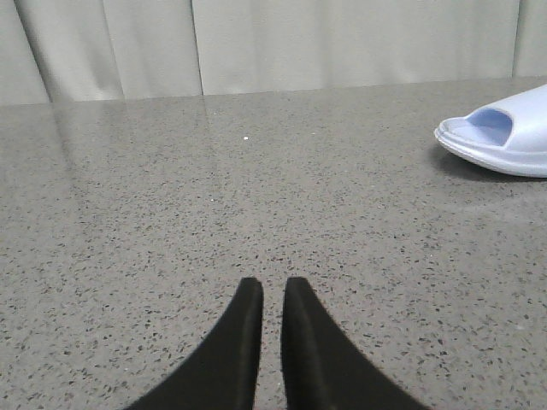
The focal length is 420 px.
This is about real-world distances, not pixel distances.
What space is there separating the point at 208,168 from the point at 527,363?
0.281 meters

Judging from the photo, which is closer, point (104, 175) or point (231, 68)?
point (104, 175)

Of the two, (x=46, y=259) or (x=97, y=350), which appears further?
(x=46, y=259)

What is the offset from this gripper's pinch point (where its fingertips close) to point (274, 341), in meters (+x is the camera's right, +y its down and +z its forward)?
(0.001, 0.039, 0.083)

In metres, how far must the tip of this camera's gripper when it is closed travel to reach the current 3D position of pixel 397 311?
0.117

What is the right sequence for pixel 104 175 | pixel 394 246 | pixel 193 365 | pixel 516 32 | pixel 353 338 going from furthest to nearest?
1. pixel 516 32
2. pixel 104 175
3. pixel 394 246
4. pixel 353 338
5. pixel 193 365

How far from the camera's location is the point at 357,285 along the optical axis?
230 millimetres

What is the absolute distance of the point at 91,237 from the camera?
0.963 feet

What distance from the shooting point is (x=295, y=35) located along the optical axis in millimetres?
587

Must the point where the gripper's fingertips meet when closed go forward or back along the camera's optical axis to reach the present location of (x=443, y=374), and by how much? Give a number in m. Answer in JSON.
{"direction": "forward", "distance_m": 0.061}

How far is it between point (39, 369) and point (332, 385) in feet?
0.592

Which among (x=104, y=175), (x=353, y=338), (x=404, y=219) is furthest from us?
(x=104, y=175)

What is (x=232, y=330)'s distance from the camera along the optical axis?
84 mm

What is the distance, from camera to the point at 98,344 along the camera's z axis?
0.206 metres

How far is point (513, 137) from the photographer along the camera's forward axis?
30.9 cm

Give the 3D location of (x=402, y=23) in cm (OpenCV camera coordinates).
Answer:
(17.4, -22.4, 57.8)

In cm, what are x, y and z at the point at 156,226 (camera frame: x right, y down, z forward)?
(-8.3, 2.8, 30.0)

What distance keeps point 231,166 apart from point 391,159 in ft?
0.471

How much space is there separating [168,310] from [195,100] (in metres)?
0.428

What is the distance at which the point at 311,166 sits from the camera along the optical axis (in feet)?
1.224

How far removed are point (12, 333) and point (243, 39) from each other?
0.473 m

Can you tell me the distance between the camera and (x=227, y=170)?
37.9 cm

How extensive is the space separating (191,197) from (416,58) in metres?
0.417

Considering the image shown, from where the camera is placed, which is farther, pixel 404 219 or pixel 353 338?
pixel 404 219

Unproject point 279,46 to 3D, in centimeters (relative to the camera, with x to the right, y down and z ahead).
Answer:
(0.7, -19.8, 59.3)

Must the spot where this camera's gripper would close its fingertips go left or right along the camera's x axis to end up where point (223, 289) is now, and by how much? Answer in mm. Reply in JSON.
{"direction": "left", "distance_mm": 28}

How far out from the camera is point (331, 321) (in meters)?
0.089
